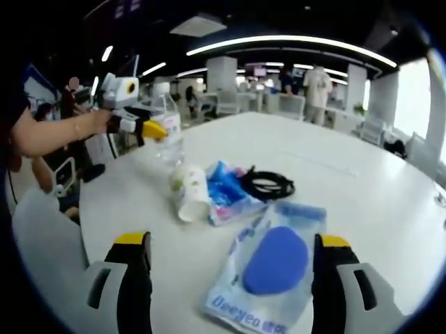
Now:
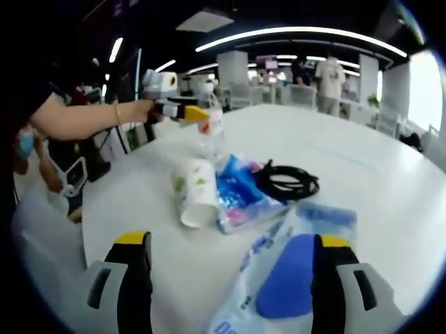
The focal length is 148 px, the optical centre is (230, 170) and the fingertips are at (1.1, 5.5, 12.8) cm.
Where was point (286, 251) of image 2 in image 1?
[266, 240]
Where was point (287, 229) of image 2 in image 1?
[266, 223]
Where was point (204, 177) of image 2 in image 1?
[198, 179]
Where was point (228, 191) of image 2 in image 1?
[217, 191]
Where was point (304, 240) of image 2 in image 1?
[281, 231]
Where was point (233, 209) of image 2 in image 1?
[221, 206]
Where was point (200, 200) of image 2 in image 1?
[195, 198]
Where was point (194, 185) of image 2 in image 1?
[190, 186]
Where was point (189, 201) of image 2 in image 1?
[186, 199]
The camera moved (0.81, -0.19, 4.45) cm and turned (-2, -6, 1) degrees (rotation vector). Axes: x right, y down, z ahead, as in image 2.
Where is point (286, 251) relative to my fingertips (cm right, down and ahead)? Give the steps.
Match in image 1: (266, 240)
Lens distortion: too large to triangulate
Estimated depth ≈ 14.1 cm
Right of the camera ≈ 6.4 cm
Down from the camera ≈ 9.3 cm
From the fingertips = (right, down, depth) - fingertips = (6.4, 9.3, 14.1) - (1.1, 5.5, 12.8) = (5.3, 3.8, 1.3) cm
Between the fingers? no
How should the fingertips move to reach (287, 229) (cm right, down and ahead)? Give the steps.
Match in image 1: (266, 223)
Lens distortion: too large to triangulate
Estimated depth ≈ 17.0 cm
Right of the camera ≈ 7.4 cm
Down from the camera ≈ 7.7 cm
From the fingertips = (right, down, depth) - fingertips = (7.4, 7.7, 17.0) - (1.1, 5.5, 12.8) = (6.3, 2.2, 4.2) cm
Between the fingers? no
